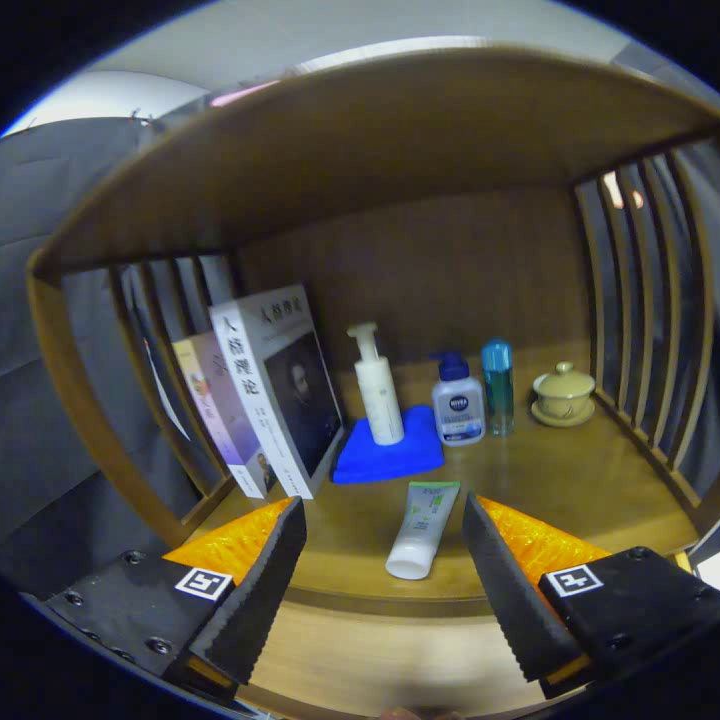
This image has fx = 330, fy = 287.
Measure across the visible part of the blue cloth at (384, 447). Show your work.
Actual size ≈ 12.6 cm
Edges: (338, 458), (436, 435)
Apparent size = √((436 − 338)² + (458 − 435)²) = 101 px
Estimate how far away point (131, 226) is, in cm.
18.3
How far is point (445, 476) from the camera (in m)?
0.351
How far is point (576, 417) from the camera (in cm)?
37.1
